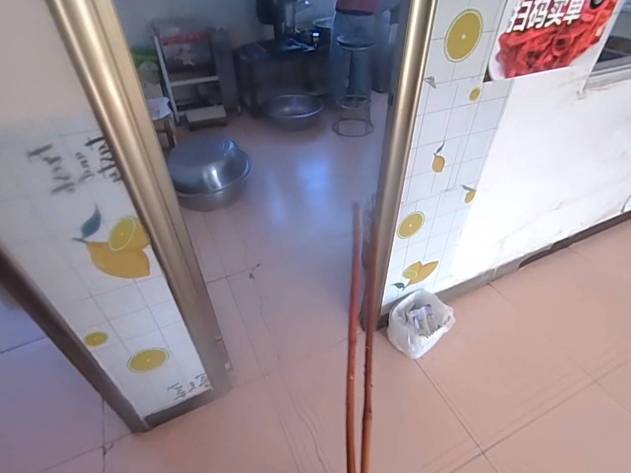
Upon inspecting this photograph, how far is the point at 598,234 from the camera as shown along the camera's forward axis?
6.804ft

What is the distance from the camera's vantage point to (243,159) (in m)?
2.221

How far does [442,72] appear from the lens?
88.0 cm

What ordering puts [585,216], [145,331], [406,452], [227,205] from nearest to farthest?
[145,331] < [406,452] < [585,216] < [227,205]

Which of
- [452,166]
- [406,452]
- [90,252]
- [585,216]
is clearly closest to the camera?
[90,252]

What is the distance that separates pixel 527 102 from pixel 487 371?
1014 mm

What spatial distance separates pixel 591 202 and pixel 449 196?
109.4 cm

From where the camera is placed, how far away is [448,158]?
109.9 centimetres

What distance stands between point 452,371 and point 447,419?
0.203 metres

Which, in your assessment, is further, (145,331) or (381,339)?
(381,339)

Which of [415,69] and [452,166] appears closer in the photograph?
[415,69]

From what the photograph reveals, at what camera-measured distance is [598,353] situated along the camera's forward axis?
1.590 metres

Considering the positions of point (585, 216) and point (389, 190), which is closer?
point (389, 190)

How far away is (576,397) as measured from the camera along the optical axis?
137.9 centimetres

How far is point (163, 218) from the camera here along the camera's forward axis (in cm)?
81.6

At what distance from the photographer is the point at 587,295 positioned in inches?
73.35

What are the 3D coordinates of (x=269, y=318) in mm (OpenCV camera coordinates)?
(-221, 398, 1714)

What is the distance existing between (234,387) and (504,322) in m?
1.187

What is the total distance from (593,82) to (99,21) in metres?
1.402

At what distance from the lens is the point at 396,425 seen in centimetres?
129.7

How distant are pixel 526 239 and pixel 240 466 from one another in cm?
157.8

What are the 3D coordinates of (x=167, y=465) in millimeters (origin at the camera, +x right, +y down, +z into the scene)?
(-523, 812, 1259)

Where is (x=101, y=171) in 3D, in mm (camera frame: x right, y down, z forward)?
(-411, -125, 685)
